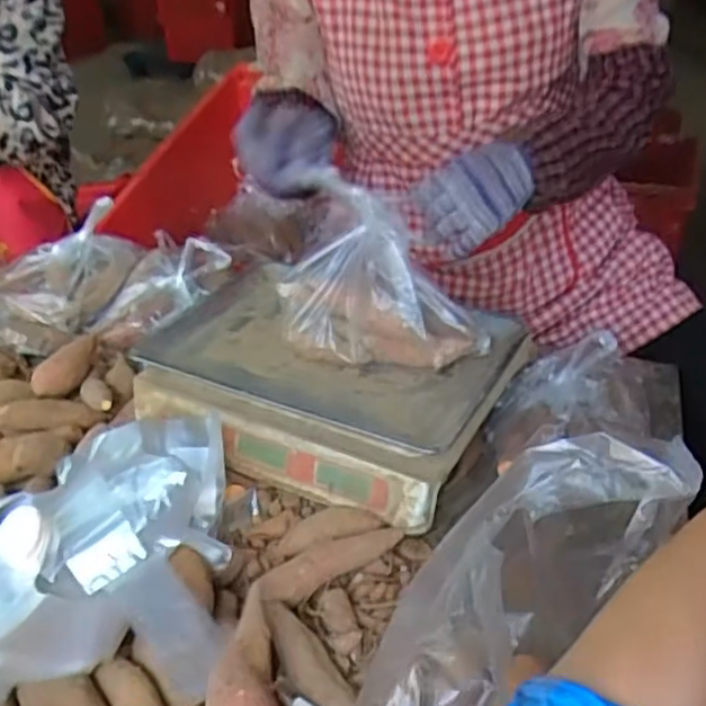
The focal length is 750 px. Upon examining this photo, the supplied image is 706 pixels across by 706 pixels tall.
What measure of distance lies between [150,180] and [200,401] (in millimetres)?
744

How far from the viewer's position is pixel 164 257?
974 mm

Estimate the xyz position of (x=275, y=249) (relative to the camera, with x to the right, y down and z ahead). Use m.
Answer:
(-0.147, -0.196, 1.438)

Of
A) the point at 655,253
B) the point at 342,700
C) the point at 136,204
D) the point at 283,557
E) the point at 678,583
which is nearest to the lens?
the point at 678,583

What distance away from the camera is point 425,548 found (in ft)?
2.161

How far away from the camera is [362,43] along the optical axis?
2.869 feet

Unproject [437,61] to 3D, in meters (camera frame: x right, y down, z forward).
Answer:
(0.094, -0.324, 0.843)

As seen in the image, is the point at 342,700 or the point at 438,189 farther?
the point at 438,189

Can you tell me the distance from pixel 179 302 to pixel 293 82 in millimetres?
315

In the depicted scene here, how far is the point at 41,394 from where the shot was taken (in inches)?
31.84

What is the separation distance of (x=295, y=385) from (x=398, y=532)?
177mm

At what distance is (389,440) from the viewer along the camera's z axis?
66.9 cm

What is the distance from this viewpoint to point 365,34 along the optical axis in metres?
0.869

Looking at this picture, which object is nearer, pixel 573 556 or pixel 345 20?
pixel 573 556

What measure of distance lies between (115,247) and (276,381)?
14.69 inches

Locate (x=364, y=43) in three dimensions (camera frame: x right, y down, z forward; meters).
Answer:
(0.013, -0.354, 0.871)

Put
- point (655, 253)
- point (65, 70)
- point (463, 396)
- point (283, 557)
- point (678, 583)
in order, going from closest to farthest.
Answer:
point (678, 583), point (283, 557), point (463, 396), point (655, 253), point (65, 70)

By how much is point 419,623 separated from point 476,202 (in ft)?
1.318

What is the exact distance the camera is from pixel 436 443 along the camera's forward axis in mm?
637

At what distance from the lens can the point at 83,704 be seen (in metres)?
0.449

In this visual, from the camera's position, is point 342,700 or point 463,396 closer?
point 342,700

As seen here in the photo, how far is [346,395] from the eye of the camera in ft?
2.330
